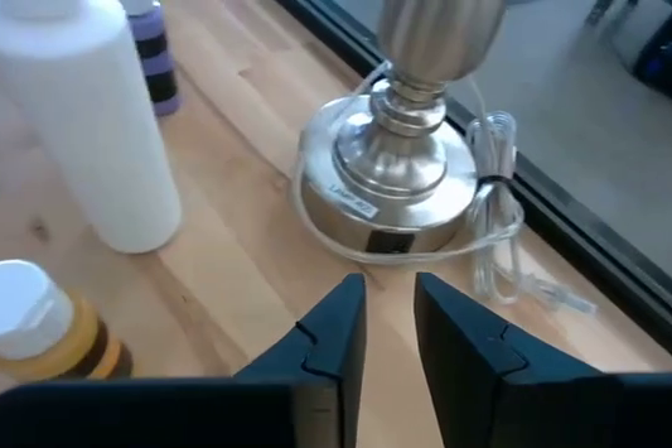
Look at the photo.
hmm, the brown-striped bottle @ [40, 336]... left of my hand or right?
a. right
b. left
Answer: b. left
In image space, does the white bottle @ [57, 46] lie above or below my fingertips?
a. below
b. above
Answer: b. above
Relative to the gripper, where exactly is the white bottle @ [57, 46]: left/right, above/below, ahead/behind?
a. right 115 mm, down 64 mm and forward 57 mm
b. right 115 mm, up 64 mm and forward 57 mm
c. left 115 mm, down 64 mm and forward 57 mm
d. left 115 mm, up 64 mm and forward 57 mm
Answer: d. left 115 mm, up 64 mm and forward 57 mm
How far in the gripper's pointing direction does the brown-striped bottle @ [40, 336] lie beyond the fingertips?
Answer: 13 mm
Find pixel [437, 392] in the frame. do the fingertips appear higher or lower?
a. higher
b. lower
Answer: a. higher
